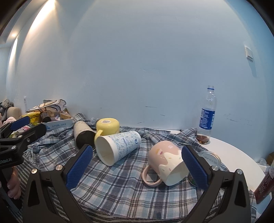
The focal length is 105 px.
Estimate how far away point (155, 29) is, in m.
0.395
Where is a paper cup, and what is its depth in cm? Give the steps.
Pixel: (120, 146)
Edge pixels: (116, 133), (120, 159)
Apparent size = √((120 - 116)² + (159 - 133)²) = 26 px
Physical size ≈ 7.1 cm
Distance = focal length · physical size / apparent size = 105 · 7.1 / 26 = 28.7 cm
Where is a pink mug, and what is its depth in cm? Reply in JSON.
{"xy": [167, 163], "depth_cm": 19.0}
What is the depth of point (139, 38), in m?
0.423
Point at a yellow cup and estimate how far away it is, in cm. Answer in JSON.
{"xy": [108, 126], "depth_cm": 33.5}
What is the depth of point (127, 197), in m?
0.168
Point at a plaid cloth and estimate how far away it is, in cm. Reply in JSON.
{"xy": [120, 185], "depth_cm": 20.1}
